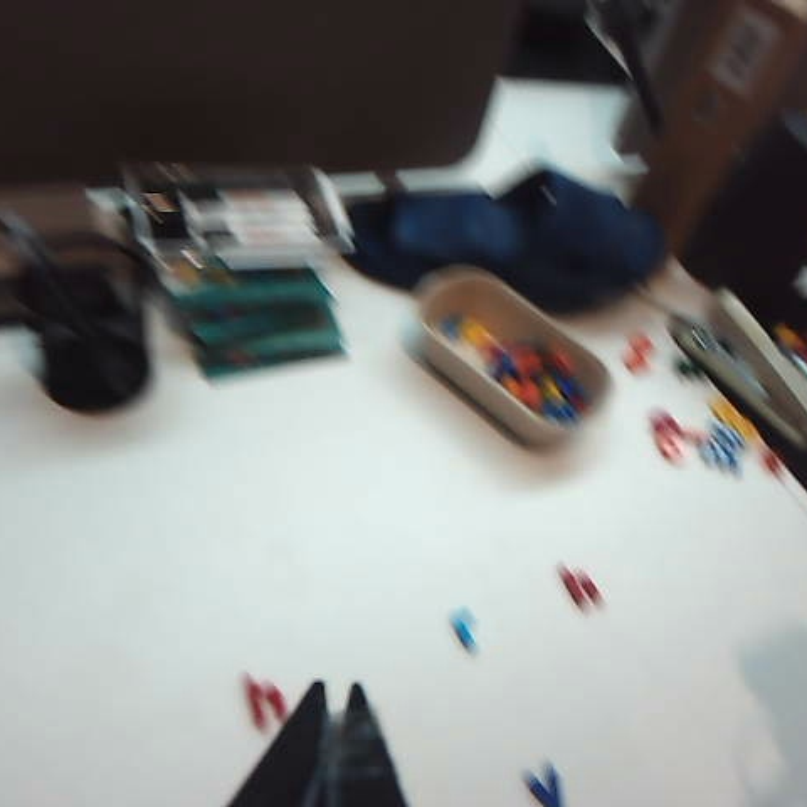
Exercise: find the lateral displacement from the fingertips to the dark red letter near (263, 700). I need it in inches. Roughly is fine.
Answer:
left by 3
Advance the TCP 20 in along its approach direction: would it remain short of the dark red letter near (263, 700)? (yes/no)
Answer:
no
